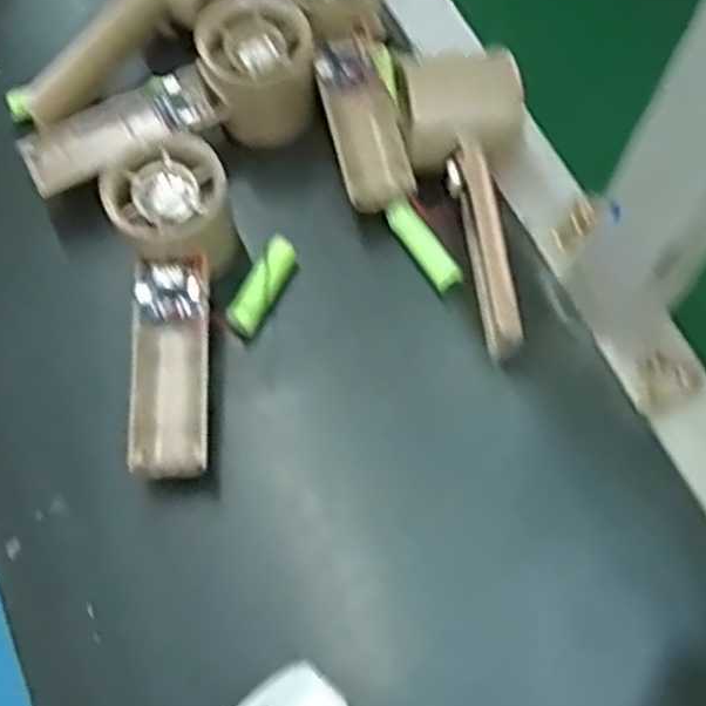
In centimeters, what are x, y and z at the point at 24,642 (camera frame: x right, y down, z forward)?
(-15.3, 13.4, 41.0)

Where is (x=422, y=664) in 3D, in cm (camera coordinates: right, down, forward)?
(3.7, 16.7, 47.2)

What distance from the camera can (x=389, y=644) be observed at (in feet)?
1.551

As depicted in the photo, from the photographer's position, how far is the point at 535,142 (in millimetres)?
449

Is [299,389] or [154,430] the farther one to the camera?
[299,389]

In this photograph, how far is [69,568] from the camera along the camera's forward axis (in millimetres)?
418

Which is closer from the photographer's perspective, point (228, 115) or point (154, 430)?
point (154, 430)

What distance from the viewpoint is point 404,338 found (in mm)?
454

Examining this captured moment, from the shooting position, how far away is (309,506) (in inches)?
18.23

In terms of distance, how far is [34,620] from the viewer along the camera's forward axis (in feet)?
1.350

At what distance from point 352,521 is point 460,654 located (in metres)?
0.093

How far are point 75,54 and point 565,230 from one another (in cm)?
26.7

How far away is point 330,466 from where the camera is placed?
0.462m

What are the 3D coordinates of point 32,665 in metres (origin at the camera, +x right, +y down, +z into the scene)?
(-0.150, 0.146, 0.412)

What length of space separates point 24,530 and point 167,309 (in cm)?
12.0

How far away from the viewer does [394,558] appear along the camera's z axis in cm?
47.4

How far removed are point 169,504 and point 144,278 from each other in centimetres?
11.2

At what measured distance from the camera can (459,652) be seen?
1.547 ft

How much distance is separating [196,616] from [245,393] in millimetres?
118

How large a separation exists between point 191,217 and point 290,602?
206 millimetres
